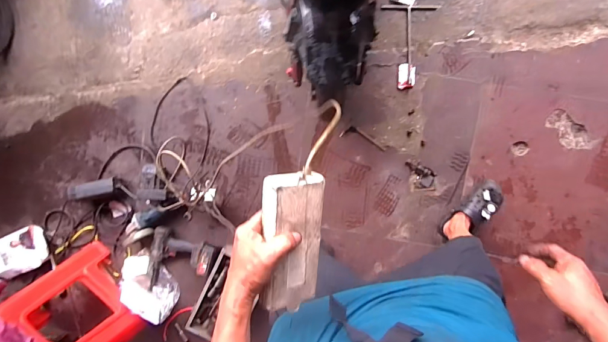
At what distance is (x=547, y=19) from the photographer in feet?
3.93

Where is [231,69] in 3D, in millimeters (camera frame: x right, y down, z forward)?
(-272, -383, 1313)

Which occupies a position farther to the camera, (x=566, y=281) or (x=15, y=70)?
(x=15, y=70)

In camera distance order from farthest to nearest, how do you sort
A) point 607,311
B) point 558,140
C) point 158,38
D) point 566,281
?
point 158,38 → point 558,140 → point 566,281 → point 607,311

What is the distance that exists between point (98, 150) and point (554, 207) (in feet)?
5.73

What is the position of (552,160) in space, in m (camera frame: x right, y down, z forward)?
(0.870, -0.038, 1.217)

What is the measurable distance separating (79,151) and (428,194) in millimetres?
1396

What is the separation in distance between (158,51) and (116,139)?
0.39m

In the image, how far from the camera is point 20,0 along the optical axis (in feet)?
4.74

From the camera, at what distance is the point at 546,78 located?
1.20m

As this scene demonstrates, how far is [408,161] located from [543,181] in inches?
18.40

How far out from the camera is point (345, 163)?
1.29 meters

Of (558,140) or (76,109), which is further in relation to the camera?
(76,109)

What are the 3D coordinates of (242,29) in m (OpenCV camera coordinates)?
(-0.233, -0.535, 1.310)

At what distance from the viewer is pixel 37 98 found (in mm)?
1387

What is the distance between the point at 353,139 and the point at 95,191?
99.1cm

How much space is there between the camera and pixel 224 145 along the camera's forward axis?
134.2 centimetres

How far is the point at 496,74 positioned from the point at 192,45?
1.12 metres

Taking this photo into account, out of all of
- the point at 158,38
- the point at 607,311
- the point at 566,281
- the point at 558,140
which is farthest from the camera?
the point at 158,38

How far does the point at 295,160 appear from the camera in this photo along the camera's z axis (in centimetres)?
130.2

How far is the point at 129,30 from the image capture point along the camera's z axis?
4.566 ft

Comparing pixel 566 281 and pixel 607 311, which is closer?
pixel 607 311

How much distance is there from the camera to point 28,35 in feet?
4.73
